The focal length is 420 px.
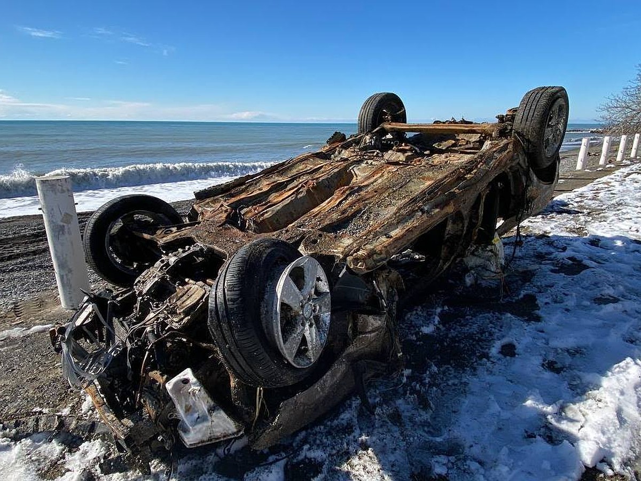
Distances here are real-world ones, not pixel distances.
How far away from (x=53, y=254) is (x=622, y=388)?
4.95 metres

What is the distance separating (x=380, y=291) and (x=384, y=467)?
3.47 feet

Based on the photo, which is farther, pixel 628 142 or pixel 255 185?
pixel 628 142

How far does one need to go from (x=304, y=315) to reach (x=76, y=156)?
1076 inches

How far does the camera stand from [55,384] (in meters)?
3.24

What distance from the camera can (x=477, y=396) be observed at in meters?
2.95

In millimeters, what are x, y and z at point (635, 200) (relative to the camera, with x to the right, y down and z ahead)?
(5901, -746, 7957)

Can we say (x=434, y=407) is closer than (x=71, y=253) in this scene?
Yes

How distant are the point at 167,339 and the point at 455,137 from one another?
4136mm

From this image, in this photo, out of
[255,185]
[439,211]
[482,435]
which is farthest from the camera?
[255,185]

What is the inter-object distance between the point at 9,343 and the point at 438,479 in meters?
3.78

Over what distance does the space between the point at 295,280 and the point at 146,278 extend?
133cm

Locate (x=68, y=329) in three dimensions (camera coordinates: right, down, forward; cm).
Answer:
(-156, 55, 264)

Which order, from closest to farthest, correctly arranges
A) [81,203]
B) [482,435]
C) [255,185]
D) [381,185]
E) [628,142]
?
1. [482,435]
2. [381,185]
3. [255,185]
4. [81,203]
5. [628,142]

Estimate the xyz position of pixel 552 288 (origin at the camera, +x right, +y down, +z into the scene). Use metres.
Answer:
(2.45, 0.51, 4.50)

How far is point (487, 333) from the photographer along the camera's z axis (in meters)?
3.76

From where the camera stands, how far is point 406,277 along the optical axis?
165 inches

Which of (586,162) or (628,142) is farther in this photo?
(628,142)

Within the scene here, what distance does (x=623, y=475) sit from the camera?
2.25 meters

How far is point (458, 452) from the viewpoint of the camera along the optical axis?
247 centimetres

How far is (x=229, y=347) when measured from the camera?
2.12m

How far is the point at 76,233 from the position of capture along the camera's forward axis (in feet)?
14.1

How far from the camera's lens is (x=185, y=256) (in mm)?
3137
